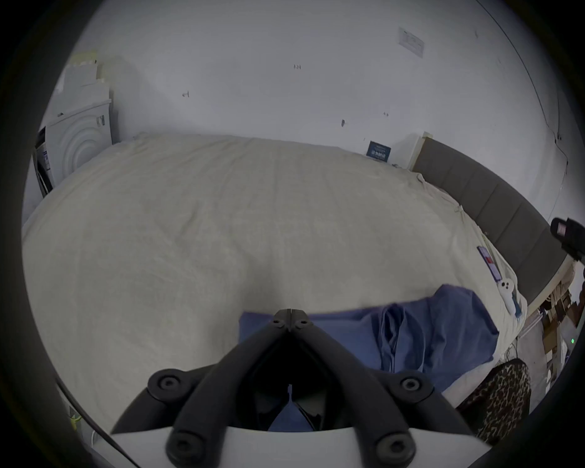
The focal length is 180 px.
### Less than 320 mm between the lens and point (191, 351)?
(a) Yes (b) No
a

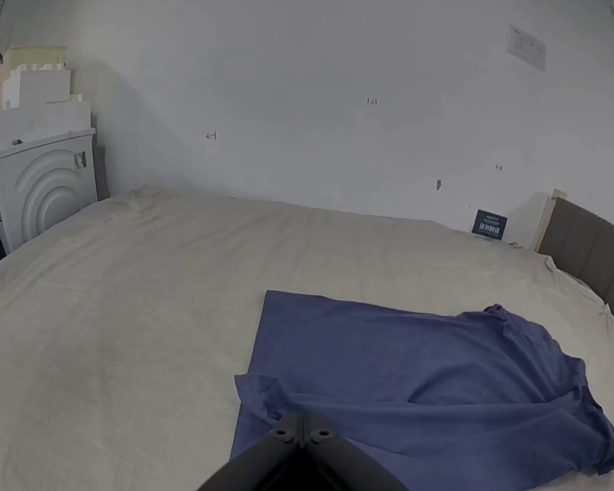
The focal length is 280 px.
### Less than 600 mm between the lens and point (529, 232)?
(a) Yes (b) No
b

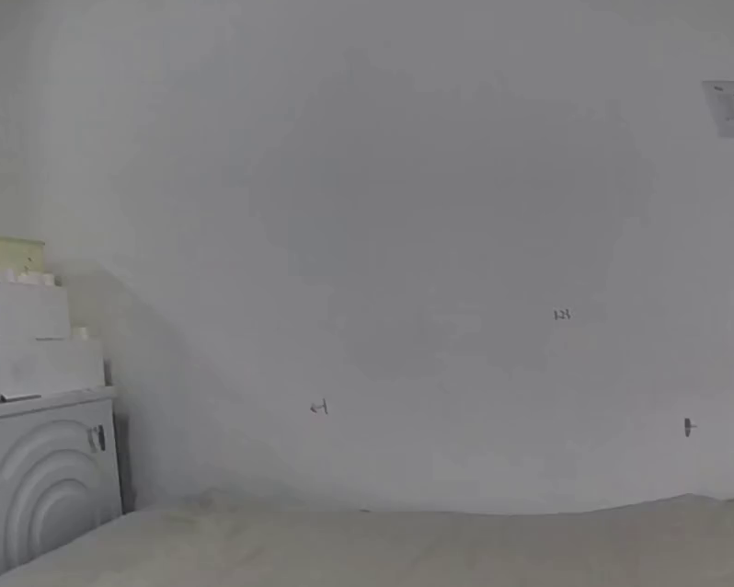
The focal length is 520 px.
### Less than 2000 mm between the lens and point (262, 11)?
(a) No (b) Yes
b

